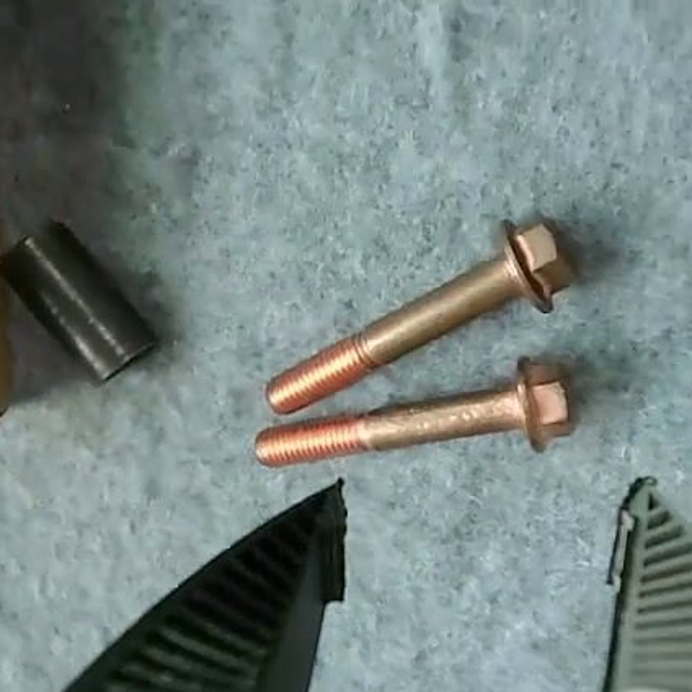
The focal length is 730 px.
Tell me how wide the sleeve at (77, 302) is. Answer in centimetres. 1.8 cm.
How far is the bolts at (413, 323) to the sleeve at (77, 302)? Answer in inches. 3.0 in.
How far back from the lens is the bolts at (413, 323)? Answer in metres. 0.156 m.
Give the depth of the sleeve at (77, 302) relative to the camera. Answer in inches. 6.5 in.
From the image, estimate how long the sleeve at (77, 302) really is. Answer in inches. 1.4 in.
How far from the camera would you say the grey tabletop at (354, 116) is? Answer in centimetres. 15.3 cm.
